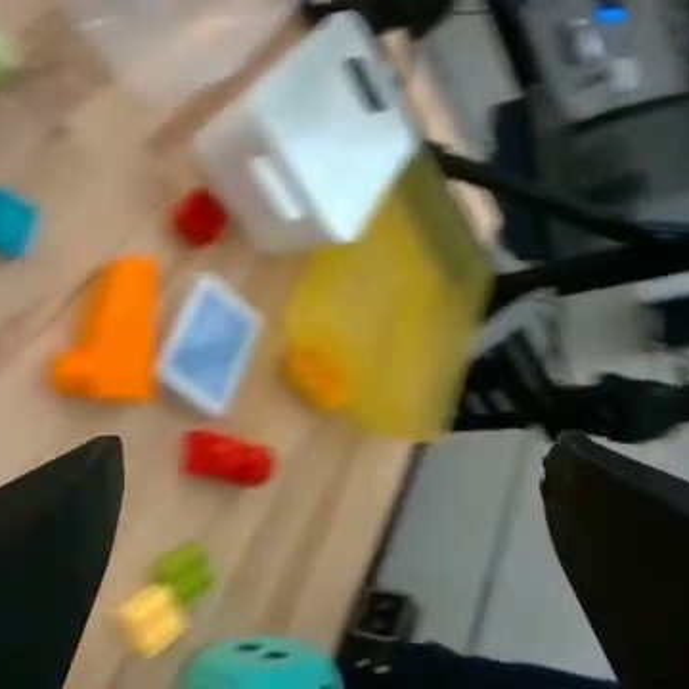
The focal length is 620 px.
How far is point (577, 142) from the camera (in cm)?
206.4
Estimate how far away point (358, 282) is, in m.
0.615
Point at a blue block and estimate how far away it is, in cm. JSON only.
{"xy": [4, 219], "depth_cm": 35.4}
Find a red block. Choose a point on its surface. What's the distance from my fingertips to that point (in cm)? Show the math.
Where the fingertips would meet: at (332, 459), depth ~ 11.0 cm
Red block: at (200, 217), depth ~ 46.1 cm
Forward = object depth - fingertip depth = 46.1 - 11.0 = 35.1 cm
Right of the fingertips ~ -6.6 cm
Down from the fingertips ~ -11.8 cm
Total distance = sqrt(forward**2 + right**2 + down**2) = sqrt(35.1**2 + (-6.6)**2 + (-11.8)**2) = 37.6 cm
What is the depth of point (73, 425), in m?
0.389
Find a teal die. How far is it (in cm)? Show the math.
Position in the image: (259, 661)
Opposite edges: (194, 662), (332, 662)
Apparent size = 332 - 194 = 138 px
Real size ~ 9.2 cm
Distance from the camera = focal length * real size / apparent size = 620 * 9.2 / 138 = 41.3 cm
